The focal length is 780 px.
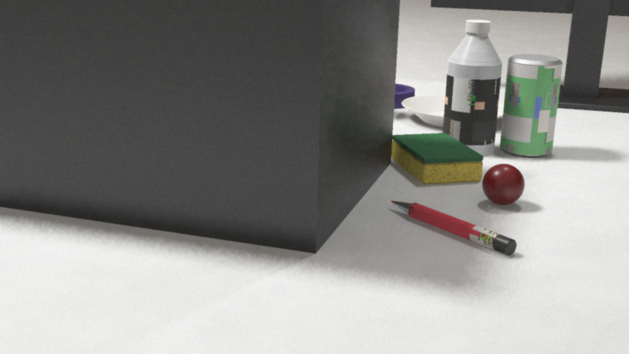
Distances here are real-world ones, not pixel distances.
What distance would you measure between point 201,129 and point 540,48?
147.9cm

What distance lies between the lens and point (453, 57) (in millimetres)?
973

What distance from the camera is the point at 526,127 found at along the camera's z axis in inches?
38.25

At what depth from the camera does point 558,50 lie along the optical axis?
1.938 metres

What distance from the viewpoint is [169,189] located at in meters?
0.704

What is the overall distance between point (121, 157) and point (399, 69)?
3.207 feet

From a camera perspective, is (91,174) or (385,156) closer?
(91,174)

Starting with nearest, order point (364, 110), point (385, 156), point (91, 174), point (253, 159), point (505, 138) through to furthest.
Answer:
point (253, 159) → point (91, 174) → point (364, 110) → point (385, 156) → point (505, 138)

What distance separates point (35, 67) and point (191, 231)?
0.206m

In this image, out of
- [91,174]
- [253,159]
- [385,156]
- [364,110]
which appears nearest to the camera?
[253,159]

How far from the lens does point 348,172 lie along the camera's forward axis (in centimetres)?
75.4

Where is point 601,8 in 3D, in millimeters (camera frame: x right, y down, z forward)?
(465, -273, 1268)

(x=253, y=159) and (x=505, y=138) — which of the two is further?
(x=505, y=138)

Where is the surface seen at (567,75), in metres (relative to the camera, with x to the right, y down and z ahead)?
(0.424, -0.170, 1.310)

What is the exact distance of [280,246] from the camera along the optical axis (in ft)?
2.249

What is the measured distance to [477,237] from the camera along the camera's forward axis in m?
0.700

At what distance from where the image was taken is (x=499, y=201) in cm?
79.6

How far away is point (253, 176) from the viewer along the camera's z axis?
67.4 centimetres

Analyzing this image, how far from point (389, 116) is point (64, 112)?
1.211 ft

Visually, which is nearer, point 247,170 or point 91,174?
point 247,170

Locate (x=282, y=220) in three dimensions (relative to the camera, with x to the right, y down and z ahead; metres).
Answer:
(-0.028, 0.038, 0.678)

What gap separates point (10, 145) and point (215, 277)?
0.870 ft

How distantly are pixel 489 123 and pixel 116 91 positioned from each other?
485 mm
